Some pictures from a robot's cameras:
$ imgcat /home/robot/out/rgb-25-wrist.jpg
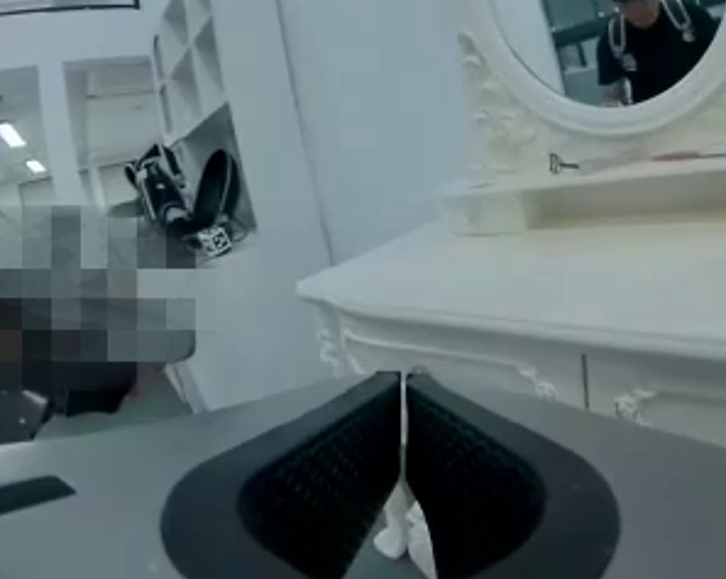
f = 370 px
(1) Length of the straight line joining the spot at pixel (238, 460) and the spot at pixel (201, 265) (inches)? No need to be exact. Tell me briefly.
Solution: ~47 in
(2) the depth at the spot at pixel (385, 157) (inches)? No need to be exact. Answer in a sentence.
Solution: Its depth is about 38 in.
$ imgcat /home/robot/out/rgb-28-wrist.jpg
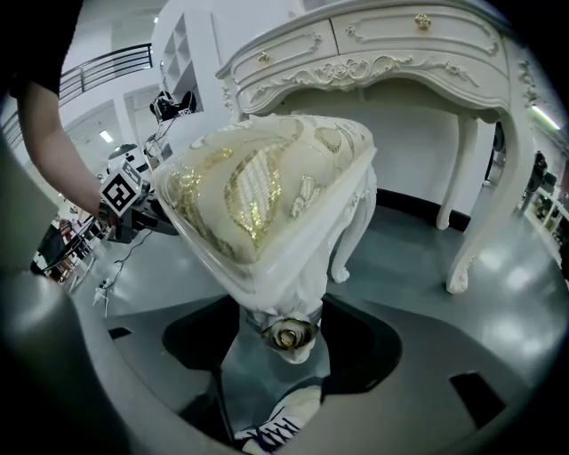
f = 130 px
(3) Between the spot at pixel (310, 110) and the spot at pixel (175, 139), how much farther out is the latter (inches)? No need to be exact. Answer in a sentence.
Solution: The spot at pixel (175, 139) is 9 in farther back.
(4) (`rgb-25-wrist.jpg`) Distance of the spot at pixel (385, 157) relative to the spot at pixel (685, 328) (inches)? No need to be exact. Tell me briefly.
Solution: Roughly 33 in in a straight line.
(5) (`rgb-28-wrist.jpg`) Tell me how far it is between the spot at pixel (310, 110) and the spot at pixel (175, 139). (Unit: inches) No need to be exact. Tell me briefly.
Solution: Roughly 38 in in a straight line.
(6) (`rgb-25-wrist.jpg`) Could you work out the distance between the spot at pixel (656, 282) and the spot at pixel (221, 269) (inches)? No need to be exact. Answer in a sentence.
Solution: It comes to 45 in.
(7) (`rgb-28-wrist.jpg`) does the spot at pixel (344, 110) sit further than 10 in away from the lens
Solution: yes
